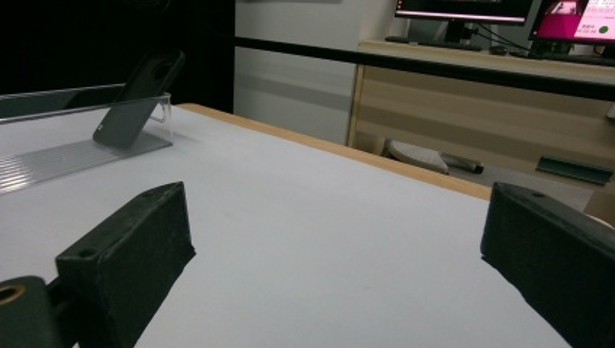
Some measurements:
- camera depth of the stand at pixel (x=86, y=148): 0.4 m
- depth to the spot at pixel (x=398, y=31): 1.9 m
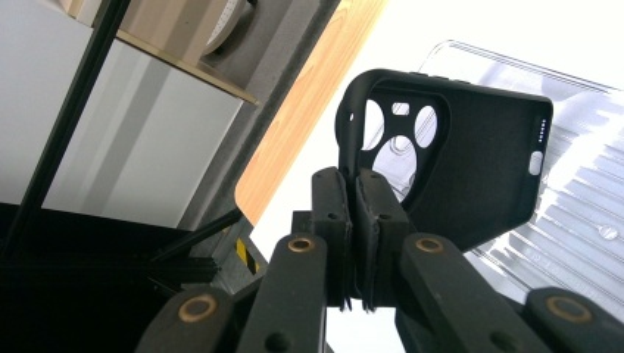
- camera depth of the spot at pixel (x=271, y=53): 1.5 m
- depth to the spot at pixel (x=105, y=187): 1.3 m
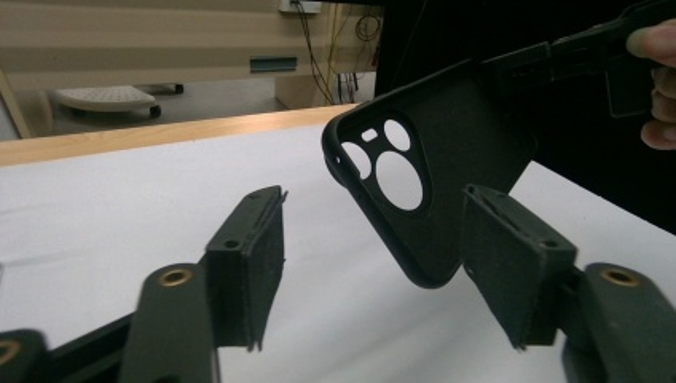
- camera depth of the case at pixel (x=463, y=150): 0.2 m
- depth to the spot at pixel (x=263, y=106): 2.0 m
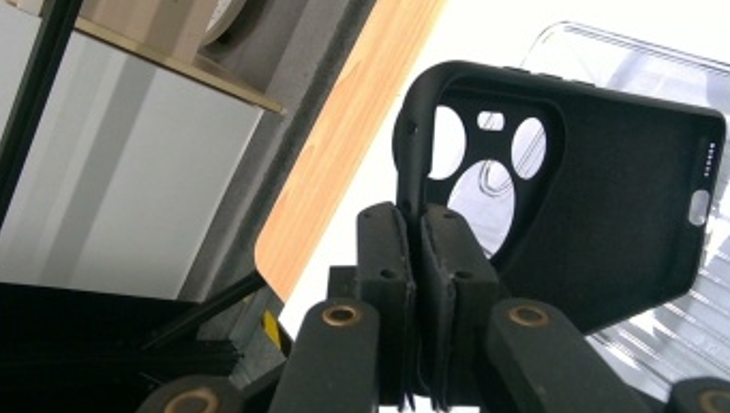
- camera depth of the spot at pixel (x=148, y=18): 1.2 m
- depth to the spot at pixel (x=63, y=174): 1.2 m
